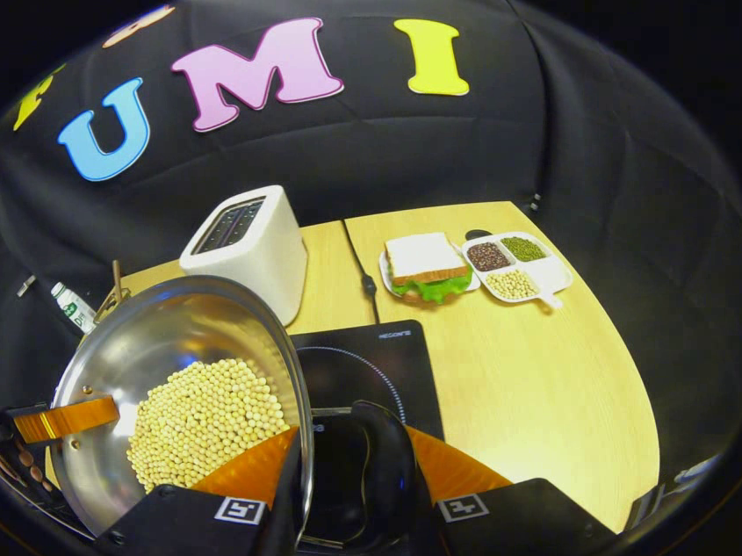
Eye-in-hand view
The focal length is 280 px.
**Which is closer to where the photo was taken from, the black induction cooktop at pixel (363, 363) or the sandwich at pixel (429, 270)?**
The black induction cooktop.

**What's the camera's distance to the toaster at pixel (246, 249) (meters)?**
0.309 m.

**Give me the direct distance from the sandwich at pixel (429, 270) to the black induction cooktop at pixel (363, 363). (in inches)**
6.5 in.

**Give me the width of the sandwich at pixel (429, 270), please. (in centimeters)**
10.7 cm.

